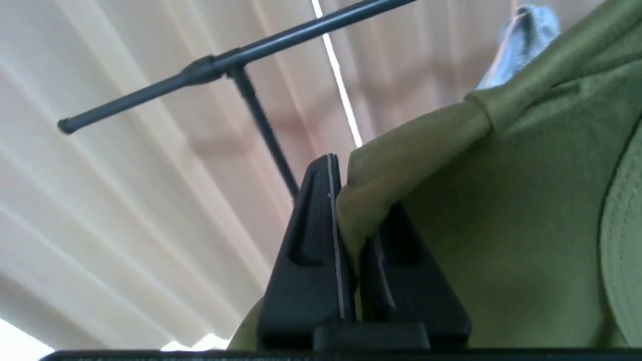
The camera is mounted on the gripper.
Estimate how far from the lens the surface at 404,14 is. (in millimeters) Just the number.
581
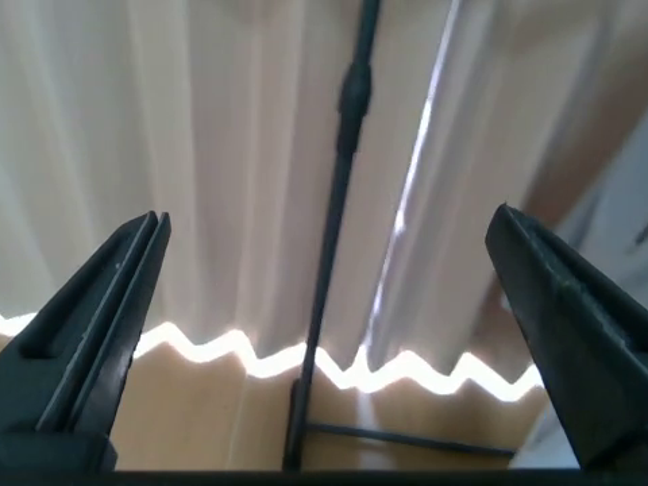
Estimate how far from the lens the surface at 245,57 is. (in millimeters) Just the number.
636
